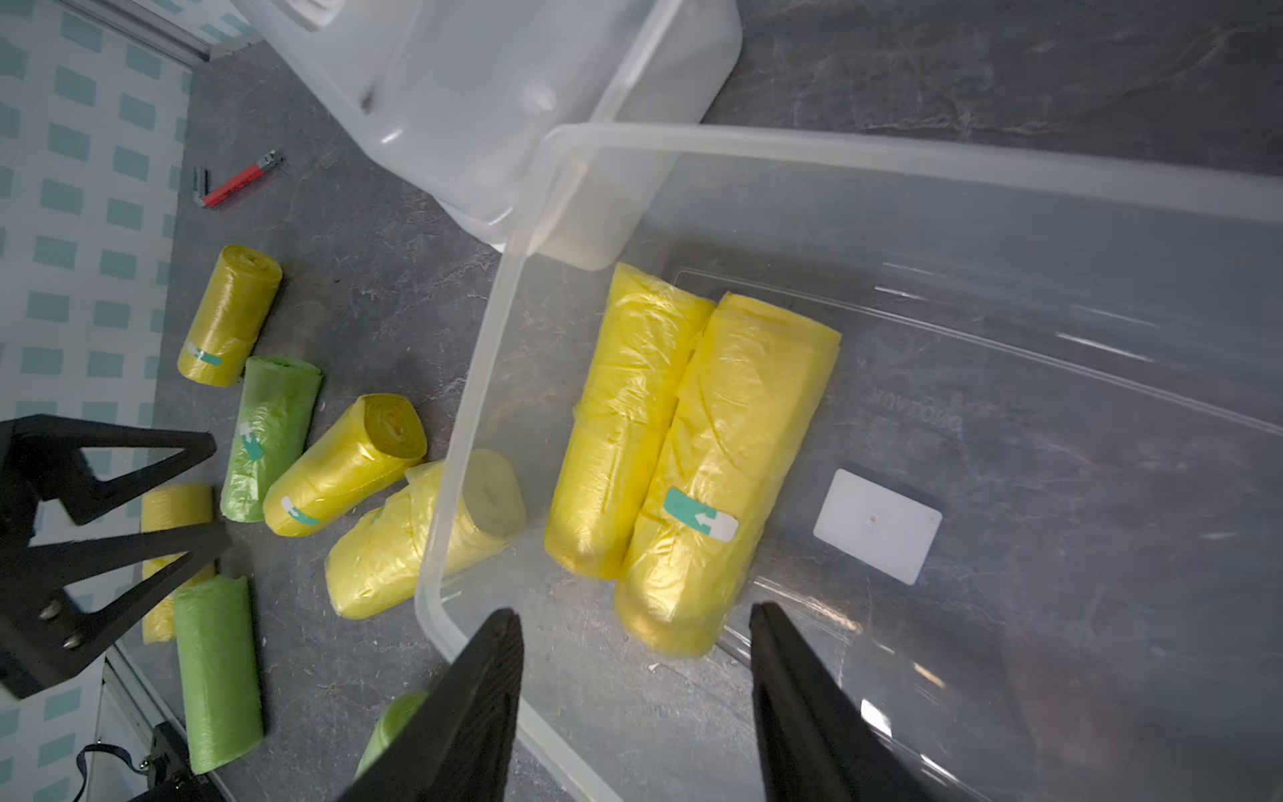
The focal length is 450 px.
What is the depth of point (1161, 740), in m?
0.151
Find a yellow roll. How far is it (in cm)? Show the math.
Position in the image: (242, 285)
Endpoints: (203, 383), (256, 251)
Apparent size = √((256 - 203)² + (383 - 251)²) = 142 px
Physical size ≈ 13.2 cm
Distance = focal length · physical size / apparent size = 450 · 13.2 / 142 = 41.8 cm
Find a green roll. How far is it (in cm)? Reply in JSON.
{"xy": [211, 608], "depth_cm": 40.7}
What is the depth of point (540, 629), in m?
0.274
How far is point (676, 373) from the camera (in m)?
0.196
